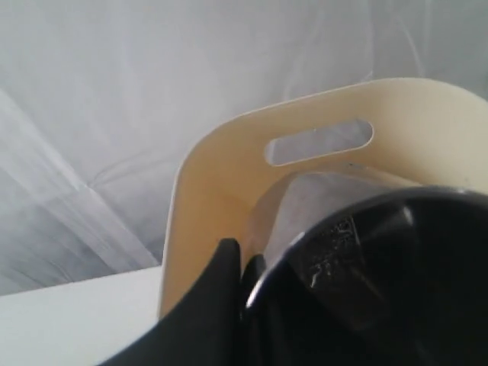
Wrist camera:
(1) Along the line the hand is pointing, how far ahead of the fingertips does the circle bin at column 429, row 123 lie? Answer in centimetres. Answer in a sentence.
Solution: The forward offset of the circle bin at column 429, row 123 from the gripper's fingertips along the gripper's axis is 12.7 centimetres.
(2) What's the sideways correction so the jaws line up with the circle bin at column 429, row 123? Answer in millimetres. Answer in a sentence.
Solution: The left-right offset of the circle bin at column 429, row 123 with respect to the end effector is 114 millimetres right.
